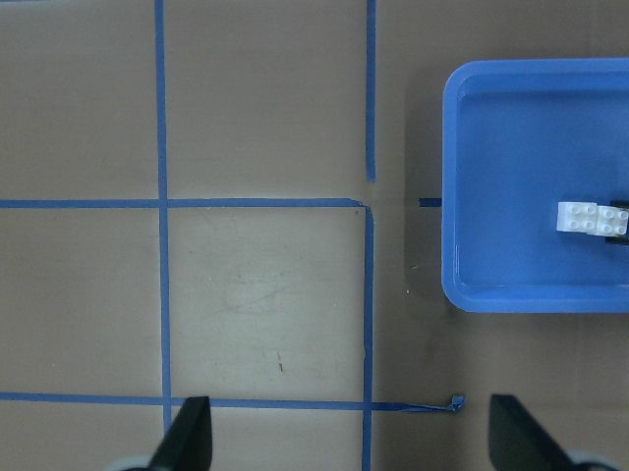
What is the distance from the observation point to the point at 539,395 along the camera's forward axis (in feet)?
1.728

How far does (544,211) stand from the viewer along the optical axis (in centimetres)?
51.1

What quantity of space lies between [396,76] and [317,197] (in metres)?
0.163

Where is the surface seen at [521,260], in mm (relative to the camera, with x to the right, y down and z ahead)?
(231, 26, 516)

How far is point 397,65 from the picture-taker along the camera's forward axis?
511 millimetres

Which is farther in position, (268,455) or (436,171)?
(268,455)

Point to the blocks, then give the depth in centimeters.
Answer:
(590,217), 48.8 centimeters

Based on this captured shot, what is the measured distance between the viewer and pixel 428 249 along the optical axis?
52.3cm

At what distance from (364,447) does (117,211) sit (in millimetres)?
407

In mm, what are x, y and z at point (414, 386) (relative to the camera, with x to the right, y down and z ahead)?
(114, 175, 535)

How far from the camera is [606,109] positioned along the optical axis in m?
0.500

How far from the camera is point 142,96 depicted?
1.742 feet

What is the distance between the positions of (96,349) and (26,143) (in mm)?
262

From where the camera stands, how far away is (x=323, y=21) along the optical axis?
513mm

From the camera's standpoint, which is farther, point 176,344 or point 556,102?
point 176,344

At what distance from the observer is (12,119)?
0.542m

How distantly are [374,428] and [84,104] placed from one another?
51.5cm

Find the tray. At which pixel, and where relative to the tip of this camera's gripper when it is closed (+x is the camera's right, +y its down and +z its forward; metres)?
(532, 298), offset (0.220, 0.009, 0.331)
